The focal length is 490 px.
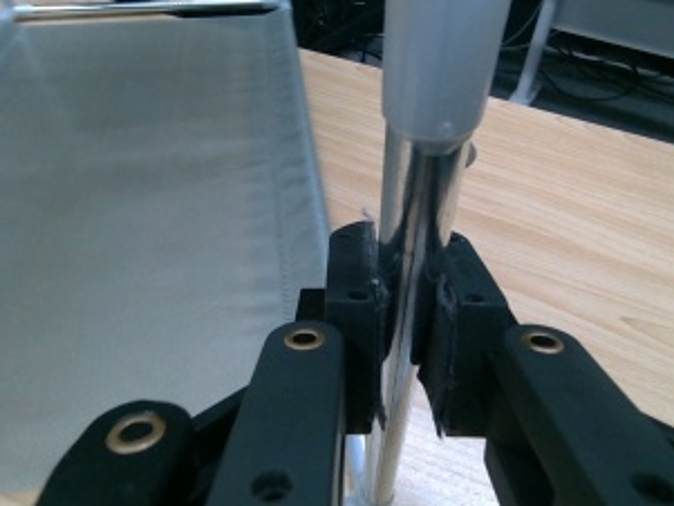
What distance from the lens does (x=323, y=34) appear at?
1.616 meters

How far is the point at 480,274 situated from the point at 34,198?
0.962 feet

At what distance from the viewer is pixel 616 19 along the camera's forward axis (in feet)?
4.139

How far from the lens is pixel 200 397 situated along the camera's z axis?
206mm

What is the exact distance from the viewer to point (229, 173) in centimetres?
30.6

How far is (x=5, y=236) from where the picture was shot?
0.272m

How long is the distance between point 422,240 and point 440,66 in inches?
1.16

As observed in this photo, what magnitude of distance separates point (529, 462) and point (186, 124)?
0.329m

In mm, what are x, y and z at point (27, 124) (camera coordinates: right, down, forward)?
(-217, -91, 347)

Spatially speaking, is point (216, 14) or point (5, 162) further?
point (216, 14)

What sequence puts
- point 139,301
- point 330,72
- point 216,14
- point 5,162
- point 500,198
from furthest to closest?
point 216,14 → point 330,72 → point 5,162 → point 500,198 → point 139,301

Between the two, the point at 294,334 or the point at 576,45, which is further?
the point at 576,45

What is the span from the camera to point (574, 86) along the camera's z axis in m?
1.599

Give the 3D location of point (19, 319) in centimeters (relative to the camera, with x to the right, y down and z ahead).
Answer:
(-15.1, 3.1, 23.5)

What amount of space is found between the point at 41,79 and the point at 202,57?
0.412ft

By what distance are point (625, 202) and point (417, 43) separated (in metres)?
0.279

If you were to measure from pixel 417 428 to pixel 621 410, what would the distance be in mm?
148

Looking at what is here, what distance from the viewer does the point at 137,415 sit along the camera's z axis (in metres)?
0.062

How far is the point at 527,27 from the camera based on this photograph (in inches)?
64.92

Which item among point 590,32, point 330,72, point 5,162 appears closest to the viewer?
point 5,162

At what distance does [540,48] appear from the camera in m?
1.383

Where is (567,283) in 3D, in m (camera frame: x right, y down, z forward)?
(0.119, 0.016, 0.246)

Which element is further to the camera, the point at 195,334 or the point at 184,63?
the point at 184,63
